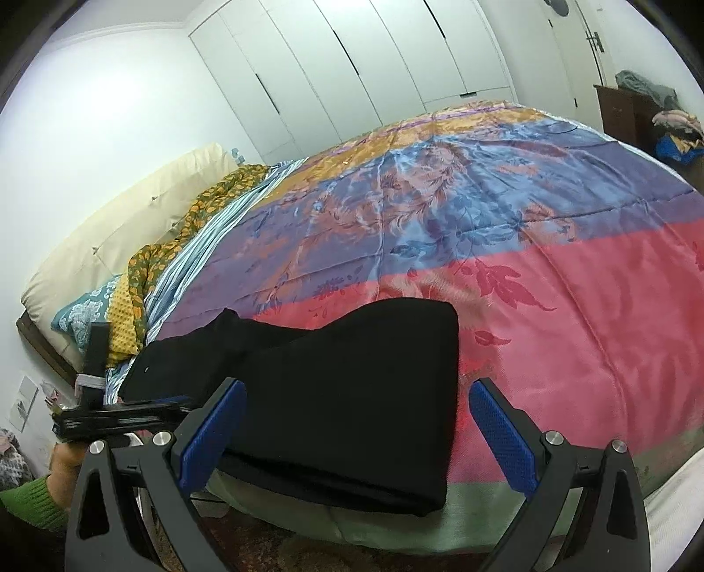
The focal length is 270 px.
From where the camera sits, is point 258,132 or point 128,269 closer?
point 128,269

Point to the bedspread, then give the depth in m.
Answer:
[572,316], 0.179 m

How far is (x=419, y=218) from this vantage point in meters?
0.41

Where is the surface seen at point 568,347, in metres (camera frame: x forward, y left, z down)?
(0.162, -0.166, 0.035)

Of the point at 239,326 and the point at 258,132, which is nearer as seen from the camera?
the point at 239,326

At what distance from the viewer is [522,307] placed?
215 millimetres

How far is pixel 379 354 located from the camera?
0.730 ft

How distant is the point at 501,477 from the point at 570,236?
0.27 metres

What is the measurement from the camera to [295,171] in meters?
1.34

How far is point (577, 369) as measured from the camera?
5.65 inches

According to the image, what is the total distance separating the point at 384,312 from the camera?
0.25 meters

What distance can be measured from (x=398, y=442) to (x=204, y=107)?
8.457 feet

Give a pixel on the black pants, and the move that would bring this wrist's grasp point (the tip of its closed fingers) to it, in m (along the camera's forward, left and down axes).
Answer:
[333,396], offset (0.081, 0.018, 0.039)

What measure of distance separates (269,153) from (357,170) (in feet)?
6.30

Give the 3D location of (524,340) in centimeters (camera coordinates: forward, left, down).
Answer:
(18.9, -13.8, 3.1)

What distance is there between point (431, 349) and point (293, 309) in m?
0.24

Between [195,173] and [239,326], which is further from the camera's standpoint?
[195,173]

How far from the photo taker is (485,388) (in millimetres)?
97

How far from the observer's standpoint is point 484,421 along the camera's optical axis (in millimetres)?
94
